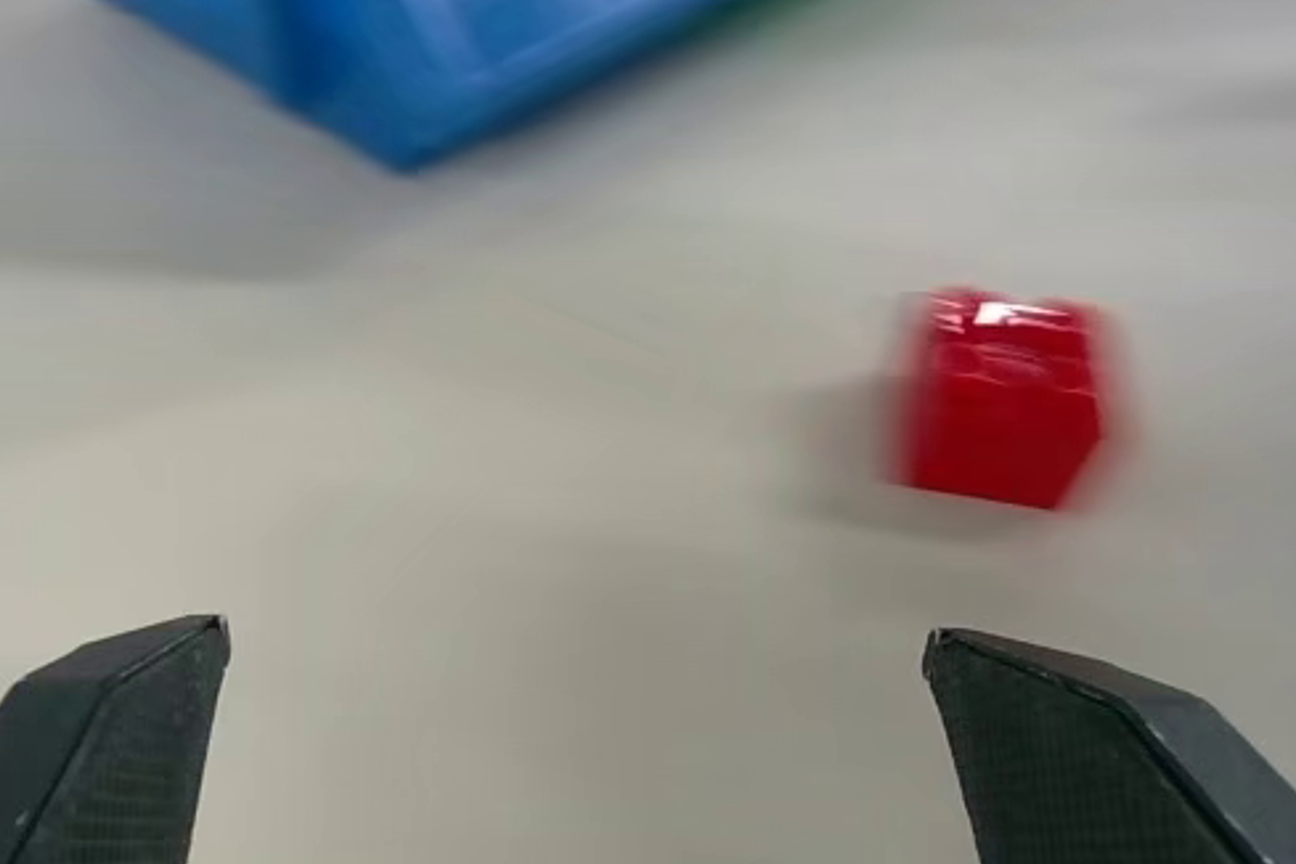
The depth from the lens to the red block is 6 inches.
